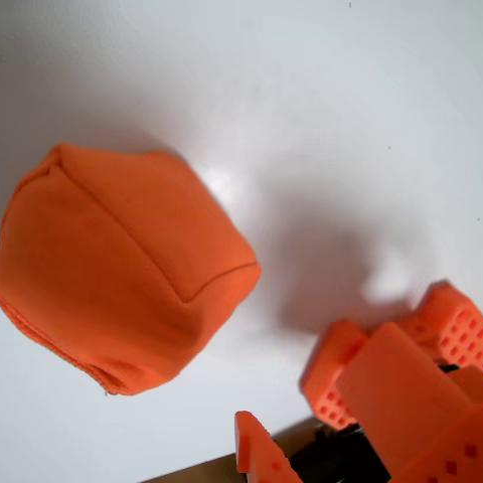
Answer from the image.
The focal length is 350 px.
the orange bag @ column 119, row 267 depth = 0.086 m
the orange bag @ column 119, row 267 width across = 0.070 m
